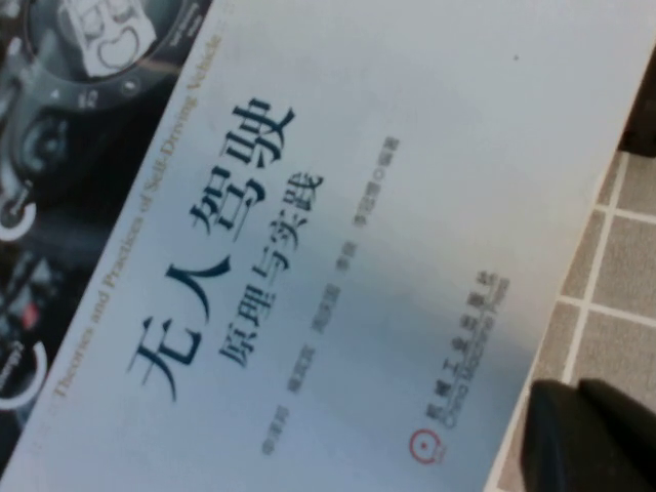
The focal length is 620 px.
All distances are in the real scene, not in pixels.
Query: distance between the spot at (630,267) and the spot at (597,374)?
Result: approx. 4 cm
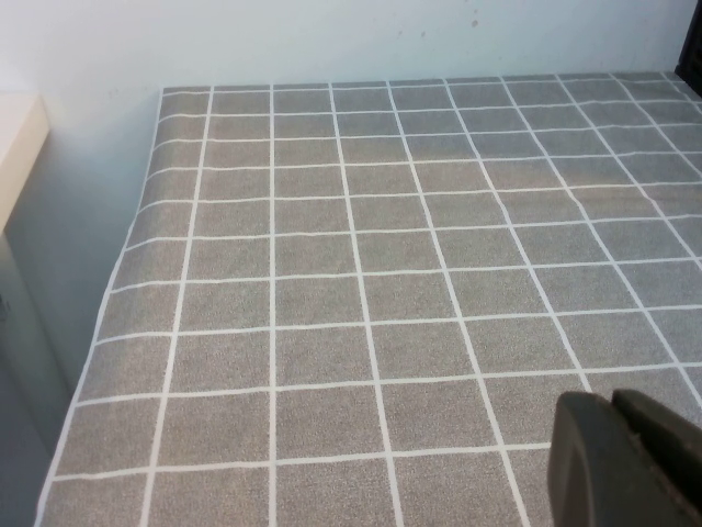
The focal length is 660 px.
Query: distance between the spot at (86,282) and the spot at (60,502)?
Result: approx. 45 cm
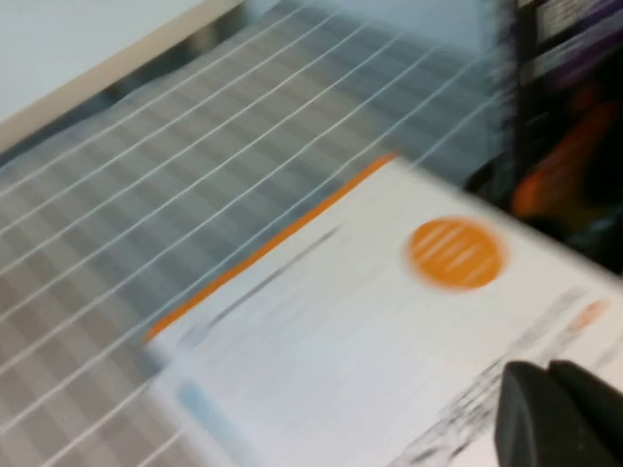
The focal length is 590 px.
Query: distance between the spot at (225,178) and the spot at (164,439)?
Result: approx. 24 cm
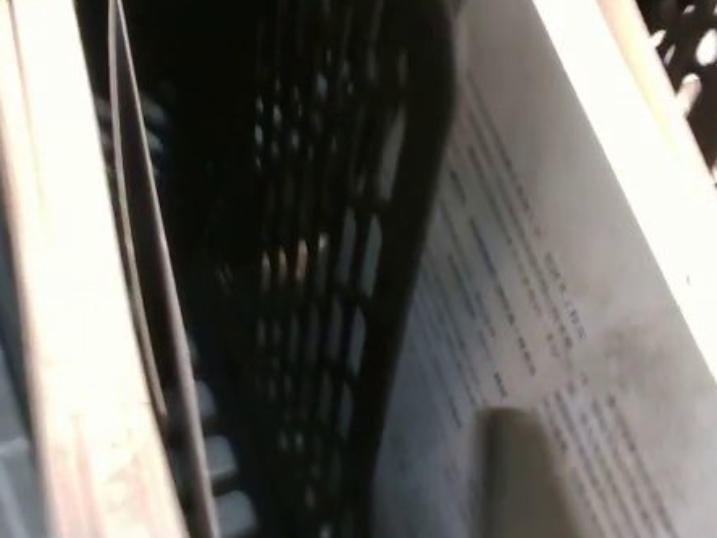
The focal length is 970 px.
Query: distance between the spot at (26,323) and the spot at (100,241)?
Result: approx. 2 cm
